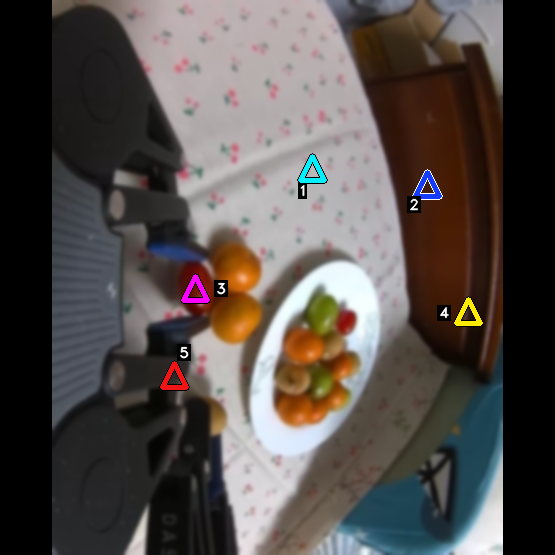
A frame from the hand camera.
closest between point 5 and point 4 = Point 5.
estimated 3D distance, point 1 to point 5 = 21.3 cm.
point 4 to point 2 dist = 19.6 cm.
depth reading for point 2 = 34.4 cm.
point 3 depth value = 14.8 cm.
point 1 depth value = 24.5 cm.
